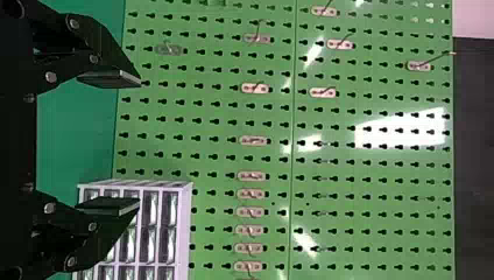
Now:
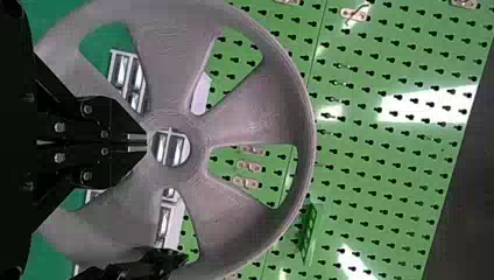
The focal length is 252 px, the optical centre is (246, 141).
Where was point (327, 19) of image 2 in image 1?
[299, 101]
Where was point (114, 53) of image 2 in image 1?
[82, 187]
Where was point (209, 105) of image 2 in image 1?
[194, 209]
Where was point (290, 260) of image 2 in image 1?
out of view
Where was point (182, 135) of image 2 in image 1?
[171, 265]
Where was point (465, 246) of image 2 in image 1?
out of view
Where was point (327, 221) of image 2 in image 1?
out of view
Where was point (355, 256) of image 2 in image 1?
out of view
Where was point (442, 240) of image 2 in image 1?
out of view
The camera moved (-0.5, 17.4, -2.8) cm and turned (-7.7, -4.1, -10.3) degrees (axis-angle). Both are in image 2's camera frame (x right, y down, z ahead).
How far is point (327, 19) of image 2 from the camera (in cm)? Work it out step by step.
Match in image 1: (299, 101)
Lens distortion: small
Corrected for the turn = (299, 101) rotated by (7.7, 4.1, 10.3) degrees = (330, 77)
Parallax in y = 77 − 19 = 58 px
Pixels from centre = 77 − 141 = -64 px
Depth = (focal length × move down − pixels from centre × move ahead) ÷ parallax = (252 × 17.4 − (-64) × (-2.8)) ÷ 58 = (4384.8 − 179.2) ÷ 58 = 4205.6 ÷ 58 = 72.5 cm
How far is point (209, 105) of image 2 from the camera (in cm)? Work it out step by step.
Match in image 1: (194, 209)
Lens distortion: small
Corrected for the turn = (194, 209) rotated by (7.7, 4.1, 10.3) degrees = (206, 165)
Parallax in y = 165 − 105 = 60 px
Pixels from centre = 165 − 141 = 24 px
Depth = (focal length × move down − pixels from centre × move ahead) ÷ parallax = (252 × 17.4 − 24 × (-2.8)) ÷ 60 = (4384.8 − (-67.2)) ÷ 60 = 4452 ÷ 60 = 74.2 cm
